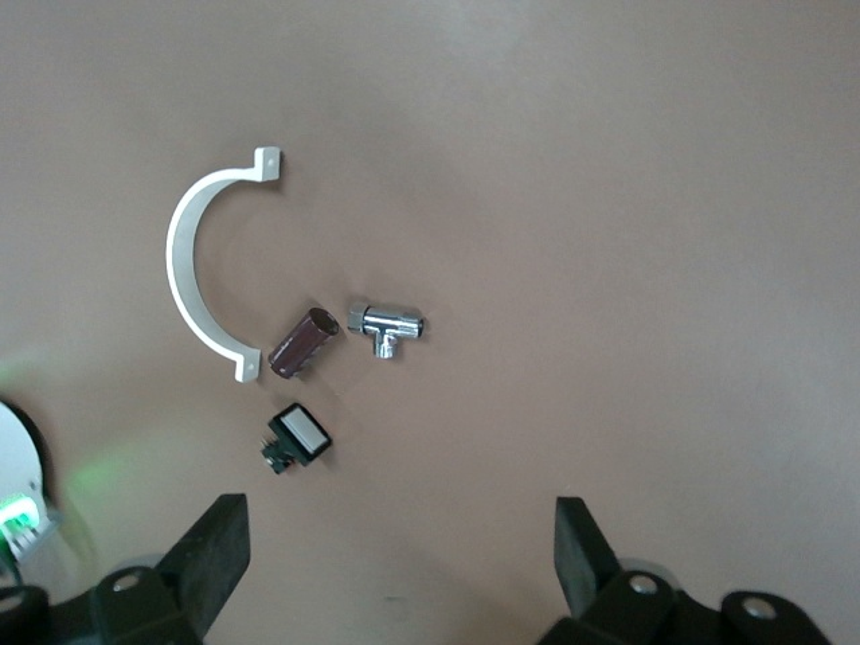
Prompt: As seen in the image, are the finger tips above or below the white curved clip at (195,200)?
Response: below

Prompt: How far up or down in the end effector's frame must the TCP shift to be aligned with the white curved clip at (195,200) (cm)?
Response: 15cm up

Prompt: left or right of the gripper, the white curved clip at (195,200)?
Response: left

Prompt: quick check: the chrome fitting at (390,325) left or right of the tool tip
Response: left

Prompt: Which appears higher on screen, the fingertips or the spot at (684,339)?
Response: the spot at (684,339)

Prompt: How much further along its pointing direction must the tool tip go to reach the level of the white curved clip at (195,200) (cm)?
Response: 29cm

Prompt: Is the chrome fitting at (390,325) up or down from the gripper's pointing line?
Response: up

